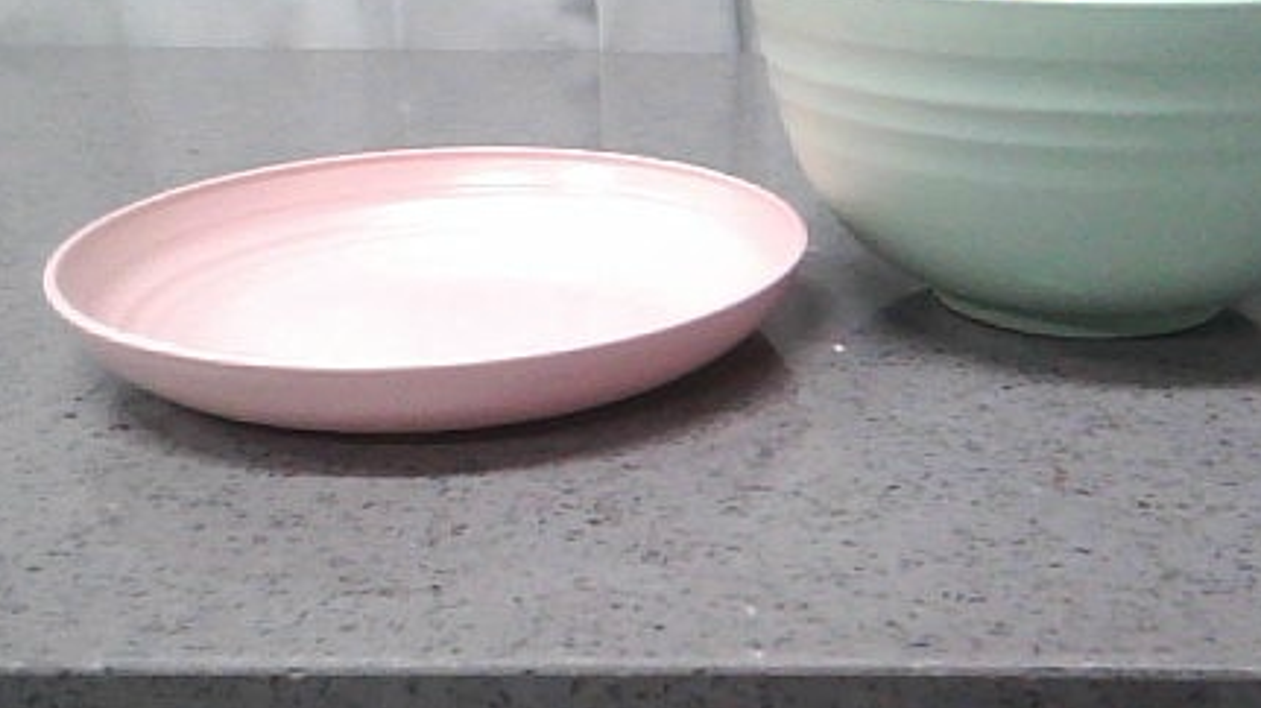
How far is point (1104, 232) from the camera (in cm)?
33.9
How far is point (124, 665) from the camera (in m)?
0.253
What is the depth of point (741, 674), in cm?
25.2
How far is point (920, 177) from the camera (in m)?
0.350
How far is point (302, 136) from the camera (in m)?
0.876
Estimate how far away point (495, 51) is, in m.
0.838
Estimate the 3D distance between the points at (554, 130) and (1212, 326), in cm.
53.9
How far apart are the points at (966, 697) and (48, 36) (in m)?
0.797
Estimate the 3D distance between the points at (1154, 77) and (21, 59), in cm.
75.9
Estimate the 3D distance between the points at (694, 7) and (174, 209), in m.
0.456
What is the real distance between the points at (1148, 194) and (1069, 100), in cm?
2.9
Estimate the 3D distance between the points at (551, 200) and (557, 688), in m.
0.262
